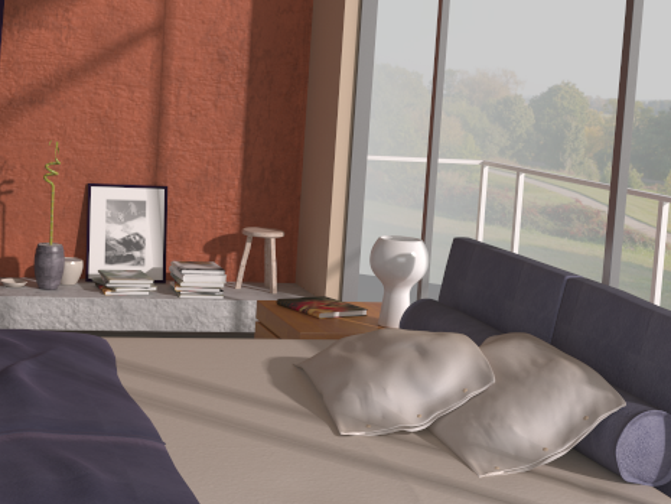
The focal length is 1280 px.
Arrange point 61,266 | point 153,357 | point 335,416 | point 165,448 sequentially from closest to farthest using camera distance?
point 165,448, point 335,416, point 153,357, point 61,266

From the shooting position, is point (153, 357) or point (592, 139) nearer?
point (153, 357)

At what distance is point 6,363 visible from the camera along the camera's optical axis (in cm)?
377

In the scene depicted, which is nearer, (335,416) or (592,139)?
(335,416)

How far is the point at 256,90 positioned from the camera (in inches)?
290

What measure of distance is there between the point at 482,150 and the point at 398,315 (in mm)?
19375

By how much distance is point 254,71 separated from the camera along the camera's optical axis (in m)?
7.35

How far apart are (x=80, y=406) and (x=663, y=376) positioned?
1.52 m

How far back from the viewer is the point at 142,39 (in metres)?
7.12

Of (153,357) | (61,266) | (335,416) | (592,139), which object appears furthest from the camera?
(592,139)

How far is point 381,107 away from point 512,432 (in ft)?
70.8

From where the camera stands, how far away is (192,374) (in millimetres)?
3957

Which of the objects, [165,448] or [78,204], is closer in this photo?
[165,448]

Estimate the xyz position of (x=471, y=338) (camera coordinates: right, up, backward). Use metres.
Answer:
(0.42, -0.27, -4.06)

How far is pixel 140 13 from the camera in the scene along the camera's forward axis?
7.09 meters

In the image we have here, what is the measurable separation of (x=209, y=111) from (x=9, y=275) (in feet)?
4.83

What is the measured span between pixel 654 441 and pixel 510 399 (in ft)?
1.23

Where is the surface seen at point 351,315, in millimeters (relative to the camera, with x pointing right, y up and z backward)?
(59, -251, -5135)

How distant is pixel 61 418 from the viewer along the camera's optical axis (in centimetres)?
327

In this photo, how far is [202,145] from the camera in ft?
24.0

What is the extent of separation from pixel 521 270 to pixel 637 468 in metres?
1.07

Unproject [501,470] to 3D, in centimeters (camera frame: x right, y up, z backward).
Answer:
(40, -53, -321)

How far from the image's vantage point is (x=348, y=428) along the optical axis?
347 cm
